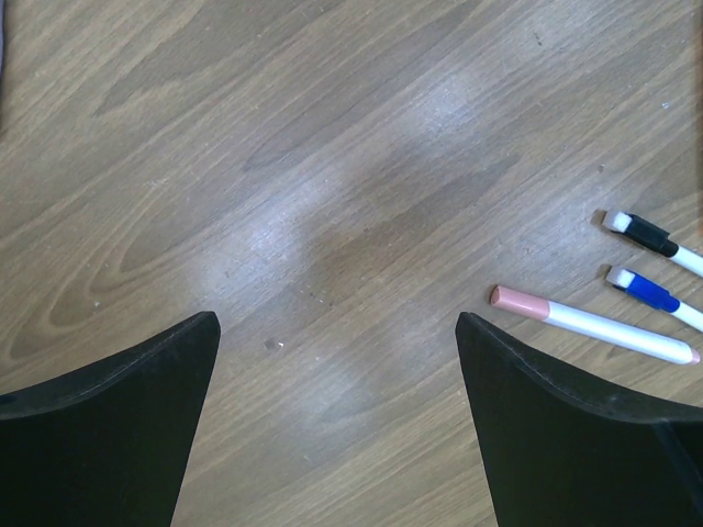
Prompt: Give an estimate of the distance between the pink-capped marker at x=593, y=323 and the surface at x=166, y=97. [centimeters]
Response: Straight line: 27.1 centimetres.

Prompt: depth of the surface at x=154, y=30
[centimeters]
Response: That's 23.0 centimetres.

Prompt: Give me the depth of the pink-capped marker at x=593, y=323. [centimeters]
Response: Somewhere near 24.3 centimetres.

Prompt: I'd like the distance from the camera to the surface at x=230, y=463. [centimeters]
Response: Roughly 27.2 centimetres.

